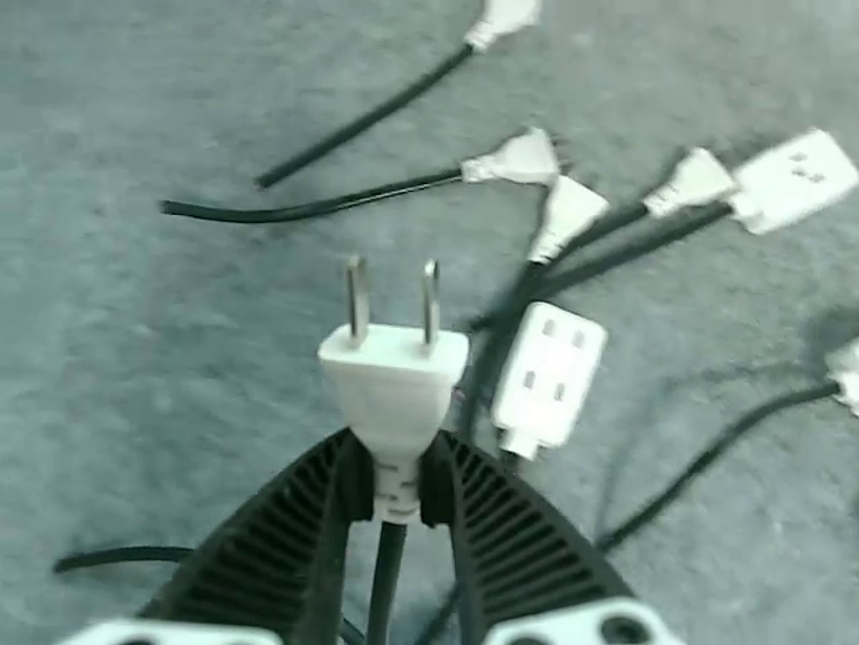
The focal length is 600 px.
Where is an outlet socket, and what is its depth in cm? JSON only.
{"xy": [546, 375], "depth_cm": 22.5}
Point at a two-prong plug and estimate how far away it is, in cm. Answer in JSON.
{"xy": [392, 368], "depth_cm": 10.0}
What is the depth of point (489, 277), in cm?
25.4
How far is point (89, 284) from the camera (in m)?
0.238
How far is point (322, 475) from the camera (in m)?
0.109
